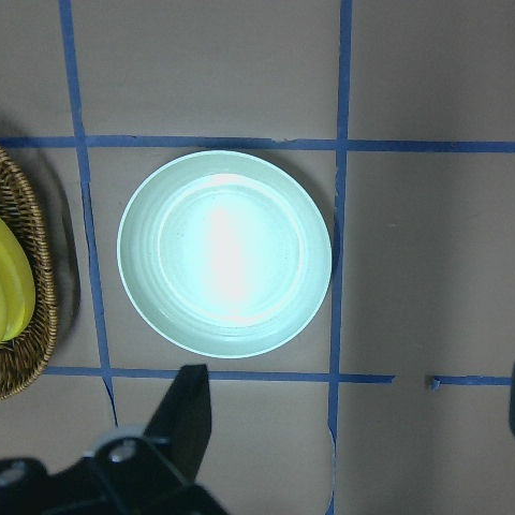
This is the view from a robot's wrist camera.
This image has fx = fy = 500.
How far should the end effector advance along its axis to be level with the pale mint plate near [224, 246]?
31.6 centimetres
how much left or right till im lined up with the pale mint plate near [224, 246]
left by 11.1 centimetres
